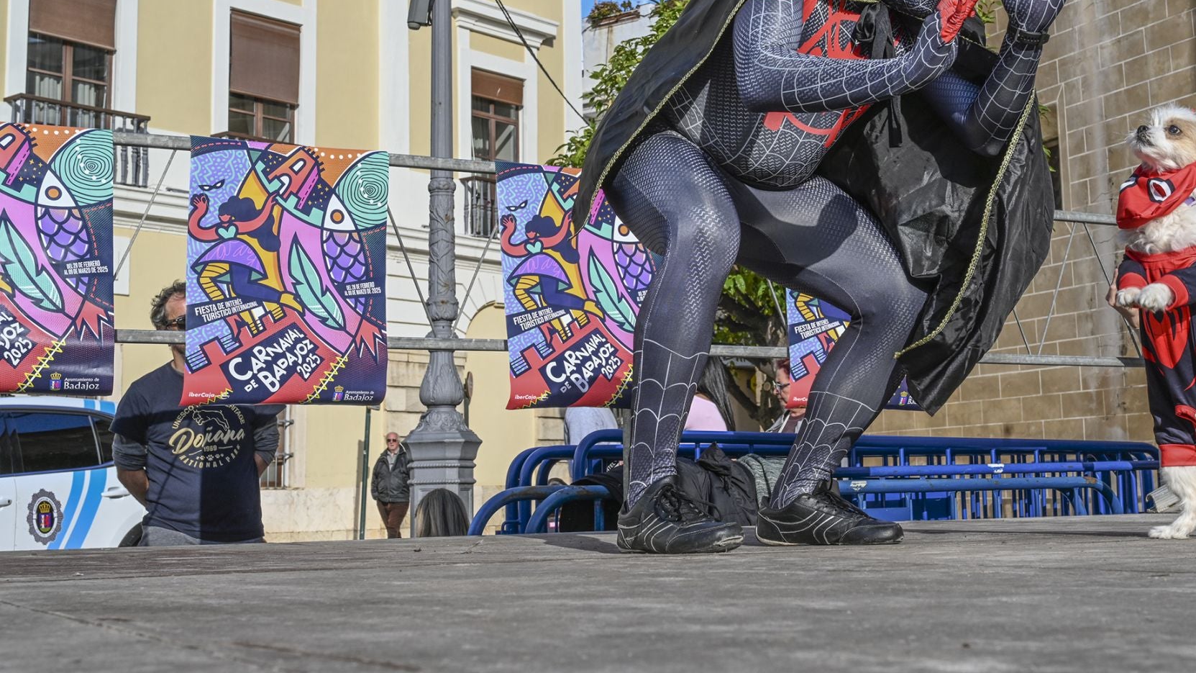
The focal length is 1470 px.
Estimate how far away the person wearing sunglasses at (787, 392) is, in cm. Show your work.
Opposite edges: (787, 360), (778, 433)
Real span ~ 39.0 cm
Span in pixels = sqrt((787 - 778)**2 + (433 - 360)**2) = 74 px
Depth = focal length * real span / span in pixels = 1470 * 39.0 / 74 = 774.7 cm
